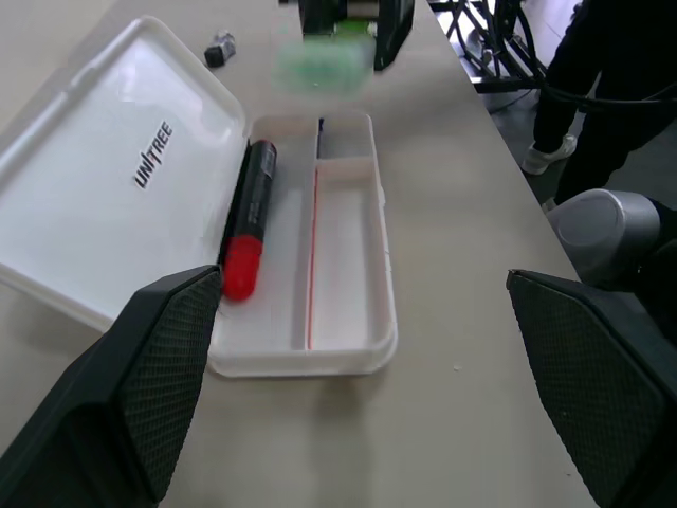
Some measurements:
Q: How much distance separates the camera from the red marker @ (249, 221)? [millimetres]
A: 211 mm
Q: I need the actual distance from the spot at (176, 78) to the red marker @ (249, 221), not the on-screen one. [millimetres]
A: 98 mm
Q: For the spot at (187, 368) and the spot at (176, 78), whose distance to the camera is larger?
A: the spot at (176, 78)
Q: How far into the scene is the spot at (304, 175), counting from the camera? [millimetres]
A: 253 mm
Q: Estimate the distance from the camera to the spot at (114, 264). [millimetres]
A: 159 mm
